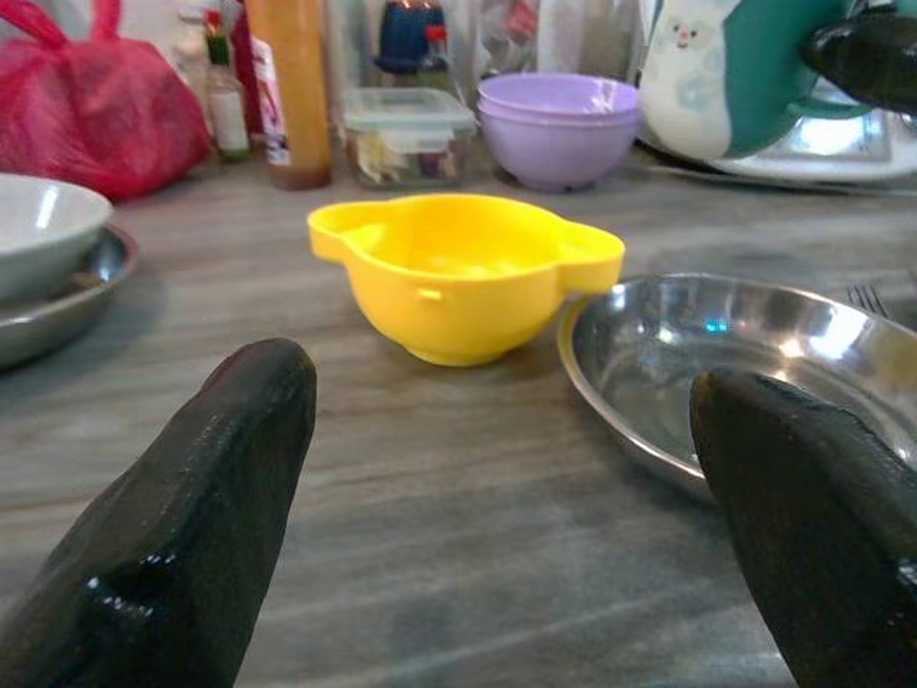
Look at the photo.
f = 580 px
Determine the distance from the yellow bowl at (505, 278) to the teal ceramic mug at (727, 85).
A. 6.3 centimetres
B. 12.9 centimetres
B

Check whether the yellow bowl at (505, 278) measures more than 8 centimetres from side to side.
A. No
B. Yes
B

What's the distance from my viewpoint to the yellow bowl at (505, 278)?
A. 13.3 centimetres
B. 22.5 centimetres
B

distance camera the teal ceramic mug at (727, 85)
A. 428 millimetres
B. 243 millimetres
B

